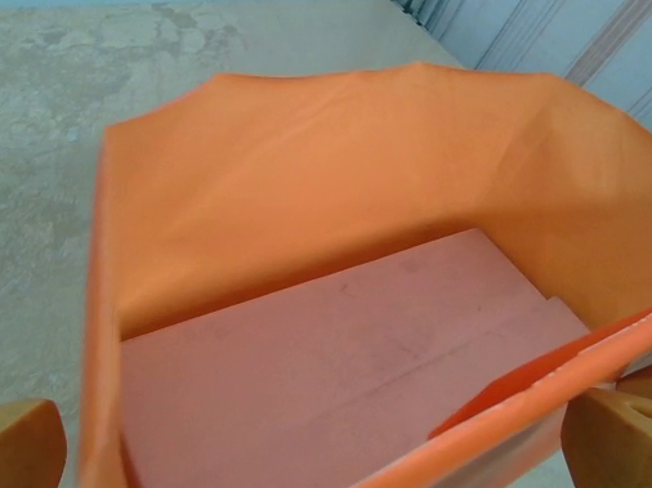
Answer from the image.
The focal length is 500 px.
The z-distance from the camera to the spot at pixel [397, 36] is 62.3 cm.
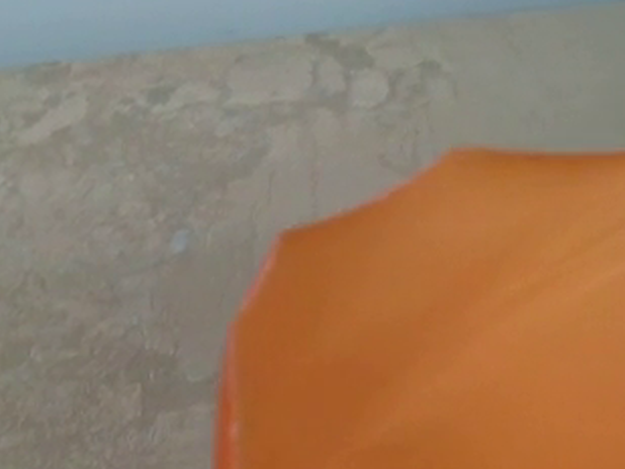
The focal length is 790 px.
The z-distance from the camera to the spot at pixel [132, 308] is 31.6 cm.
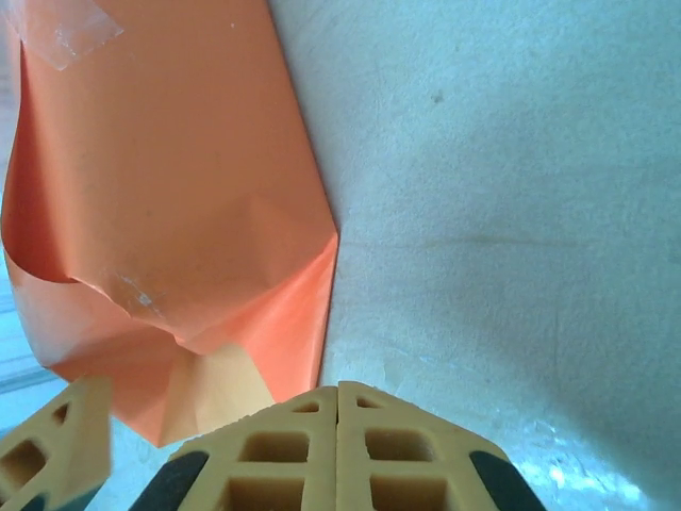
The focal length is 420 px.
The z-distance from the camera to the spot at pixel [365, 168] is 12.1 cm.
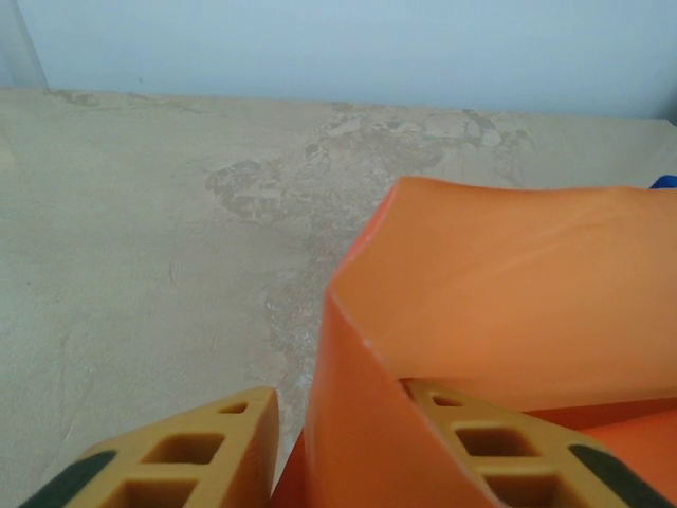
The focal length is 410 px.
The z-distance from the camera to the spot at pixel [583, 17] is 52.5 cm.
